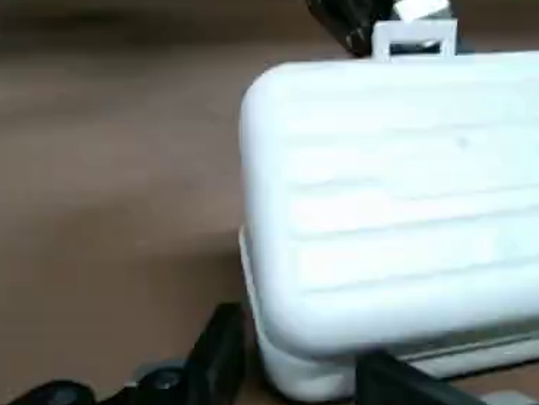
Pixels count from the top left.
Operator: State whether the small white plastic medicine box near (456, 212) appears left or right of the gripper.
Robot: Confirmed: right.
